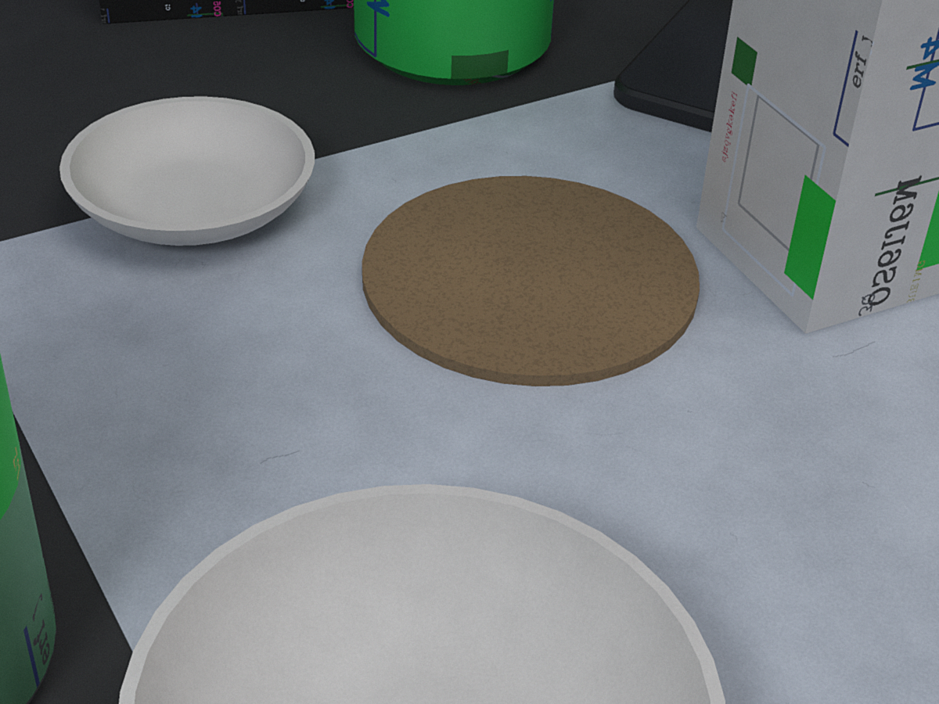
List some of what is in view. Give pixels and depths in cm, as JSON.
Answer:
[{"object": "bowl", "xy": [188, 169], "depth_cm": 49.3}]

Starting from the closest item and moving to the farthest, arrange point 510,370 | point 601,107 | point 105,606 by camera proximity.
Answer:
point 105,606 < point 510,370 < point 601,107

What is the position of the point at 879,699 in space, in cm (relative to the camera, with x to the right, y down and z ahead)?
(9.3, 7.9, 33.9)

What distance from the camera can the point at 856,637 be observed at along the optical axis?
0.353 metres

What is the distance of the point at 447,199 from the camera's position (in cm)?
48.4

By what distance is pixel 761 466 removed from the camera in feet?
1.304

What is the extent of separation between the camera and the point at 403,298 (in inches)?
17.42

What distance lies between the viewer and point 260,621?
1.079ft

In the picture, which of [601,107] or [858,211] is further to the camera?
[601,107]

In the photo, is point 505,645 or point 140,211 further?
point 140,211

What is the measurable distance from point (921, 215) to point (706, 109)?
0.116 m

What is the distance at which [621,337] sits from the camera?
0.432 m

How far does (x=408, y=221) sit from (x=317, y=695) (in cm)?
18.7

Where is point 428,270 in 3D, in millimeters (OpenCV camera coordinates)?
(-13, -25, 454)

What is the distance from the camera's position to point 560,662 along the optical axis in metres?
0.332

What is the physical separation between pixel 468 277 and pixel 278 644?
15.6 cm

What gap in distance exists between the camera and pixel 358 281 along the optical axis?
0.455 metres

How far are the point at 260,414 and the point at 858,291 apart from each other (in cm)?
18.0
